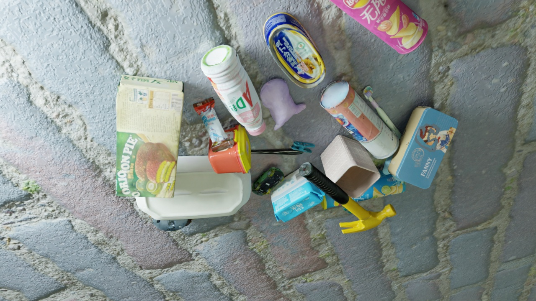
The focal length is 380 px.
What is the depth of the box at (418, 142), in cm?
85.2
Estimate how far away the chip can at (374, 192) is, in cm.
97.8
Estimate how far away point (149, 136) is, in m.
0.709
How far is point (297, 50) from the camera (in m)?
0.667
